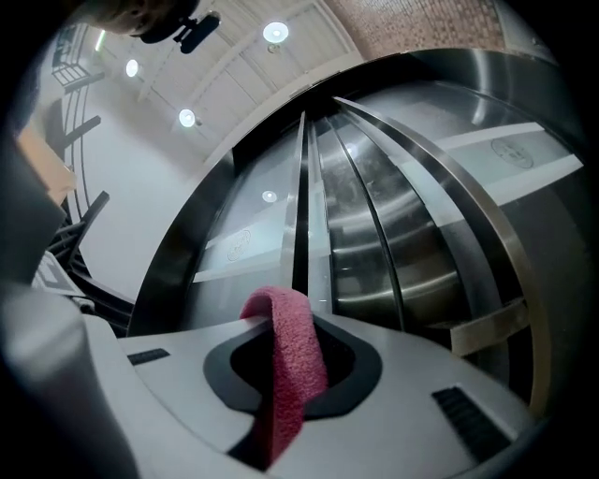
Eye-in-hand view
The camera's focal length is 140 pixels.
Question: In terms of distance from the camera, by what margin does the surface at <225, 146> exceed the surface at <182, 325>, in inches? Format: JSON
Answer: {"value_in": 118.2}

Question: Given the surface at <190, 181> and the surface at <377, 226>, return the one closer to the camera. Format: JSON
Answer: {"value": "surface at <377, 226>"}

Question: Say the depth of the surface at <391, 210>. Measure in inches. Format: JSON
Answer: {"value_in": 8.7}

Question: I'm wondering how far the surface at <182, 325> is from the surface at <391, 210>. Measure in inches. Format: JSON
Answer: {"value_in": 33.8}

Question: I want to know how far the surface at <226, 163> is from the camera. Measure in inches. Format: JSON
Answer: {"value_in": 44.3}

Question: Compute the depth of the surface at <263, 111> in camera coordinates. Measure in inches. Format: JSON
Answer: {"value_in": 110.5}

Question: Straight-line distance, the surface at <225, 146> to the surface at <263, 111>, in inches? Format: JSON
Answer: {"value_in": 60.2}

